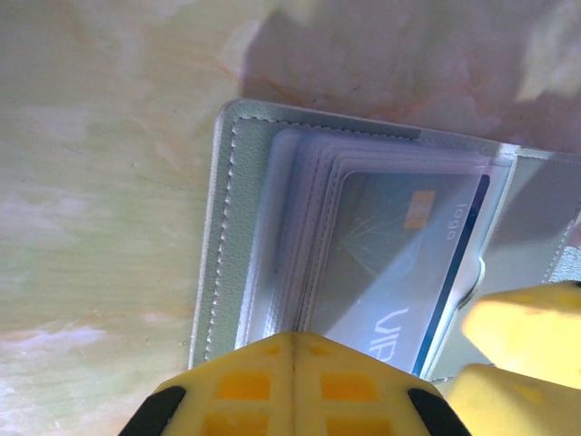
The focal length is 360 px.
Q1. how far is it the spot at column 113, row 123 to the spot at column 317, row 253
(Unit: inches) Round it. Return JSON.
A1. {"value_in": 2}

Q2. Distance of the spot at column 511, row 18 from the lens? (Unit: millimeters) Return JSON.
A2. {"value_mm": 103}

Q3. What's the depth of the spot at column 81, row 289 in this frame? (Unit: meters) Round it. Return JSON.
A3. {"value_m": 0.08}

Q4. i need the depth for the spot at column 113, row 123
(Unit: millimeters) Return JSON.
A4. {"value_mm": 69}

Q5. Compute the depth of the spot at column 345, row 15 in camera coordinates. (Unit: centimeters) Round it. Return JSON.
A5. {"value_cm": 8}

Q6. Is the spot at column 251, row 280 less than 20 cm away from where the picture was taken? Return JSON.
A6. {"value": true}

